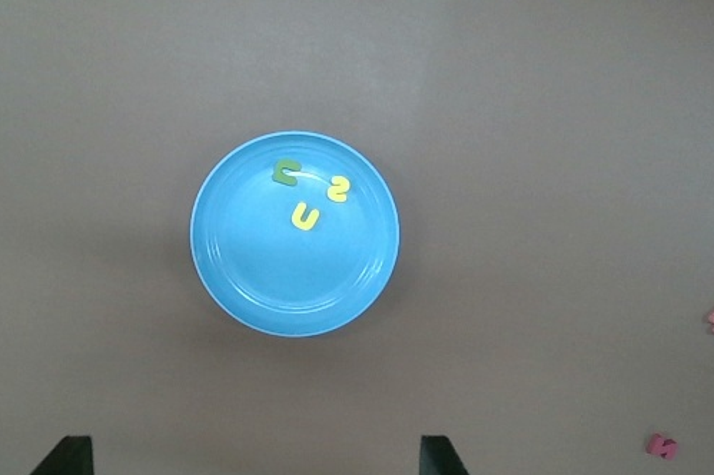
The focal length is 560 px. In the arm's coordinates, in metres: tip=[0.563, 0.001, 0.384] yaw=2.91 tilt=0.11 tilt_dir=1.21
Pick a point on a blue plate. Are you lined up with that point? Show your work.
Blue plate: at (294, 221)
Where the gripper would land: (288, 225)
Gap right in the image: about 0.005 m
Gap up in the image: about 0.004 m
Image right, in the arm's axes = (cos(yaw), sin(yaw)) = (cos(2.91), sin(2.91)) = (-0.973, 0.230)
Image up, in the arm's axes = (-sin(yaw), cos(yaw)) = (-0.230, -0.973)
Move = gap right * image right + gap up * image up = 0.005 * (-0.973, 0.230) + 0.004 * (-0.230, -0.973) = (-0.006, -0.003) m
Target = tip + move = (0.563, 0.001) + (-0.006, -0.003) = (0.557, -0.002) m
Distance to move = sqrt((-0.006)^2 + (-0.003)^2) = 0.007 m
Lined up (within 0.02 m)? 0.007 < 0.02, so yes
